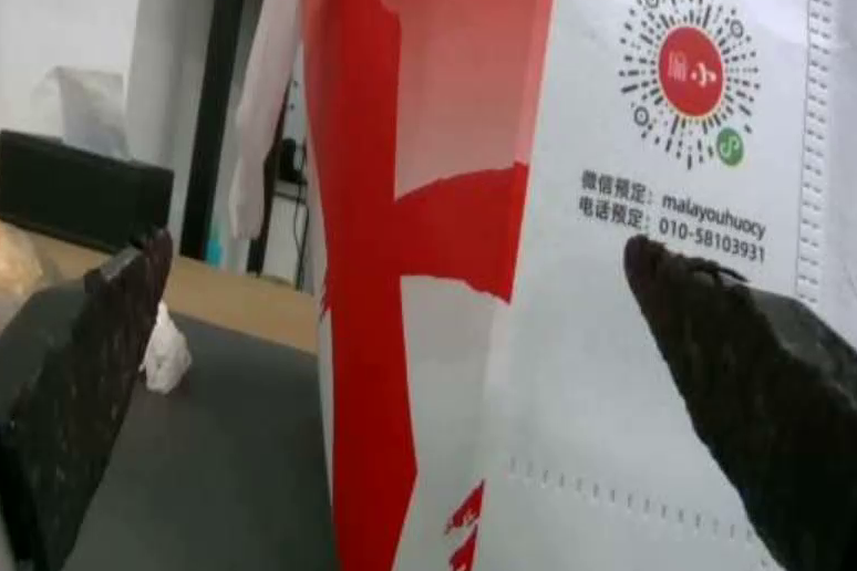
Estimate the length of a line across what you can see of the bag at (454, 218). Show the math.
Real span ≈ 22.7 cm
Opposite edges: (232, 208), (822, 235)
Apparent span = √((822 − 232)² + (235 − 208)²) = 591 px
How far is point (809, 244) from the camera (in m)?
0.167
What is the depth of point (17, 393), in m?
0.072
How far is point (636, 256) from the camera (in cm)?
11.7
